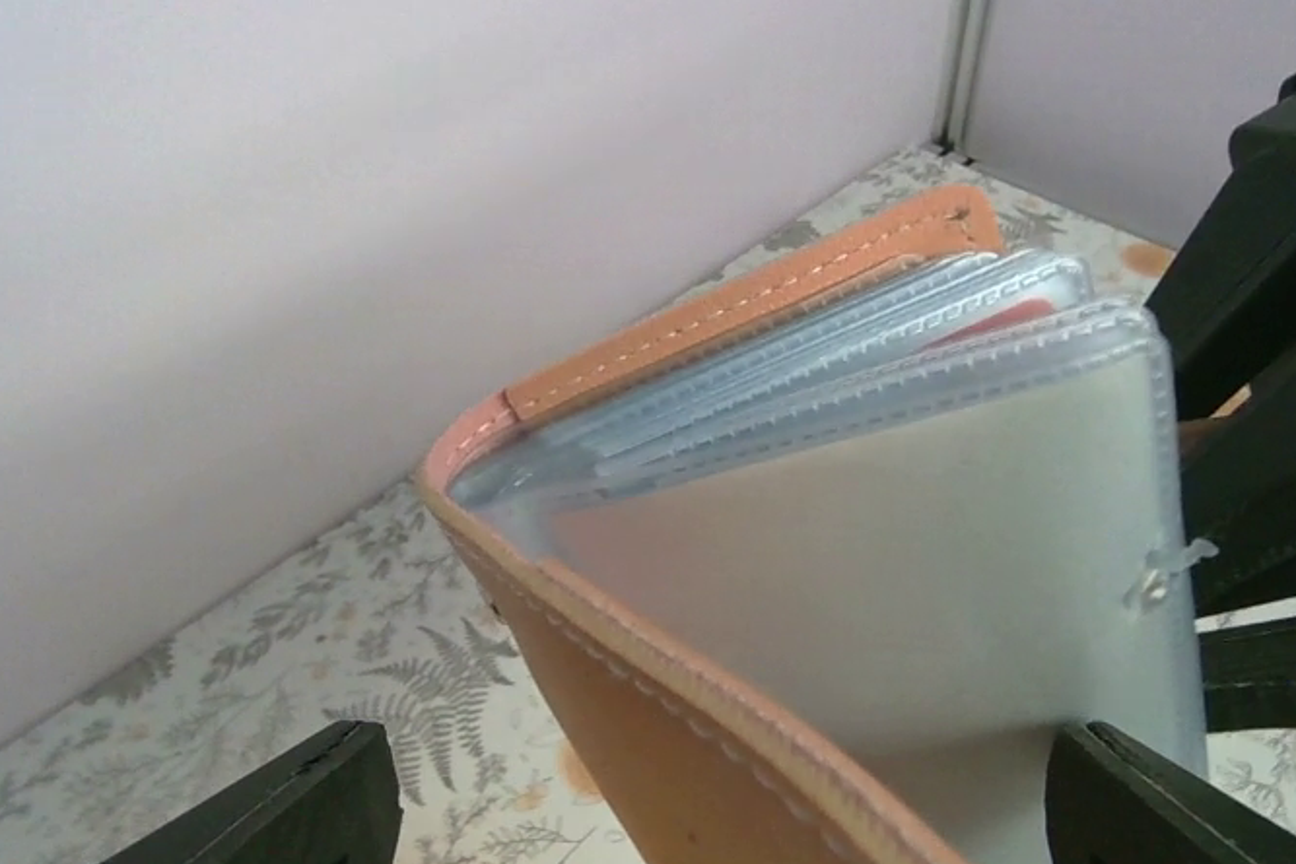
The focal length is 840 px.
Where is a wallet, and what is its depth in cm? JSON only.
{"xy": [809, 519], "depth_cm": 8.3}
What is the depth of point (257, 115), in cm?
41.7
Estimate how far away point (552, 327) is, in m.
0.646
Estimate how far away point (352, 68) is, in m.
0.439
